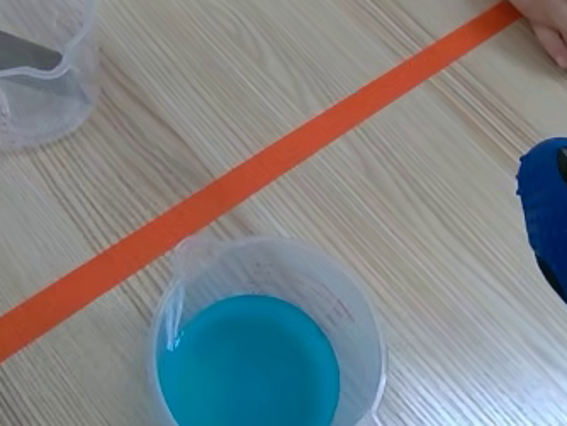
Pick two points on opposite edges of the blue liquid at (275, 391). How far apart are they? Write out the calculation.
True size ≈ 8.0 cm
Opposite edges: (177, 342), (332, 420)
Size in pixels = √((332 − 177)² + (420 − 342)²) = 174 px
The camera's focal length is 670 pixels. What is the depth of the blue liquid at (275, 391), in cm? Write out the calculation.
Distance from the camera = focal length × true size ÷ size in pixels = 670 × 8.0 ÷ 174 = 30.8 cm
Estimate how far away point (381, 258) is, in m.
0.38
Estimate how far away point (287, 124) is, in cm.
41.6
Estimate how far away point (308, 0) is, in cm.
47.5
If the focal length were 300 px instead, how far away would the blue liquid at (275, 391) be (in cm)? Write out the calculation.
Distance from the camera = focal length × true size ÷ size in pixels = 300 × 8.0 ÷ 174 = 13.8 cm
